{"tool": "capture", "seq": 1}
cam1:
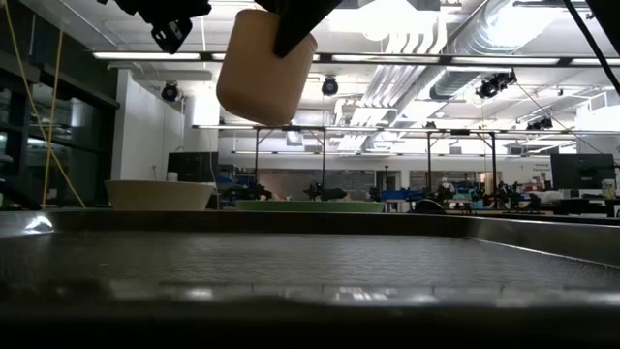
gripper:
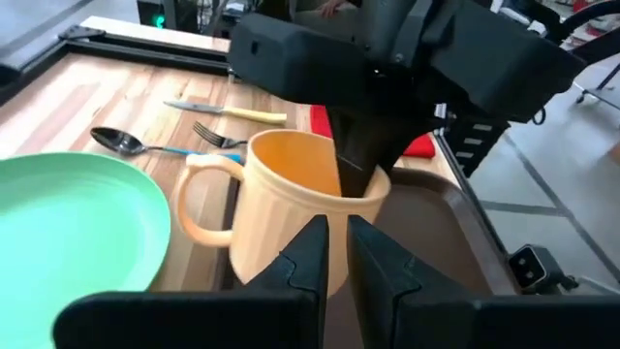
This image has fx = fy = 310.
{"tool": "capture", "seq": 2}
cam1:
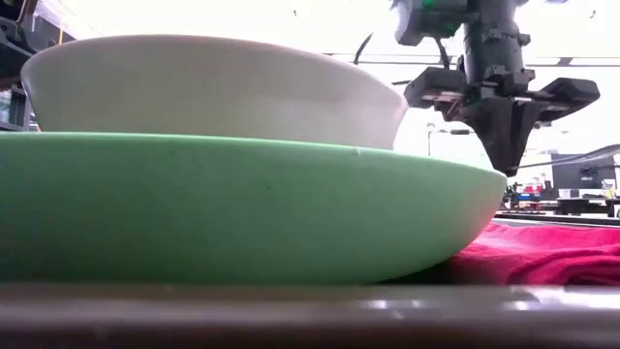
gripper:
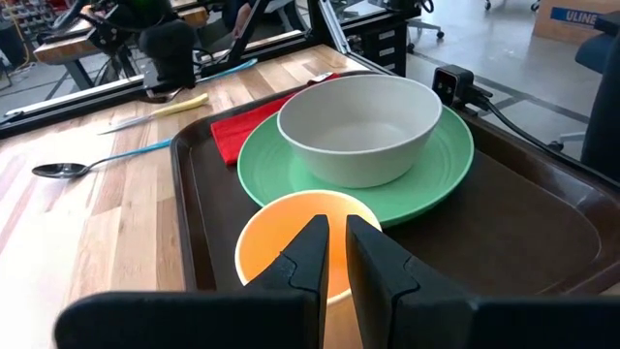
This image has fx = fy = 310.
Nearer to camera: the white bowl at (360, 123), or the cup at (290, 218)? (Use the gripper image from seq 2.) The cup, by the look of it.
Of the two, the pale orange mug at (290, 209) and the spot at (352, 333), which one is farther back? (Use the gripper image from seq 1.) That would be the spot at (352, 333).
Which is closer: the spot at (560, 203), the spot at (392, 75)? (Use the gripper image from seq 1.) Should be the spot at (392, 75).
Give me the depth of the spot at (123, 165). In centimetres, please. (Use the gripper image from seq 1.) About 37.8 centimeters from the camera.
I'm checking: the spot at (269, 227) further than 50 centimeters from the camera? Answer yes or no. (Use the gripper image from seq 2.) no
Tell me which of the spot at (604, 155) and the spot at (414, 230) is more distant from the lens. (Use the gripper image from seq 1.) The spot at (604, 155) lies farther out.
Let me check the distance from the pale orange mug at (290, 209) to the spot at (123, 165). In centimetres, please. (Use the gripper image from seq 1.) My estimate is 31.0 centimeters.
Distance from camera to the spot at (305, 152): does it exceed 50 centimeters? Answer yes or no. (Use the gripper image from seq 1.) no
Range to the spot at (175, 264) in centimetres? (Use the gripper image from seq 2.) I'd say 30.9 centimeters.
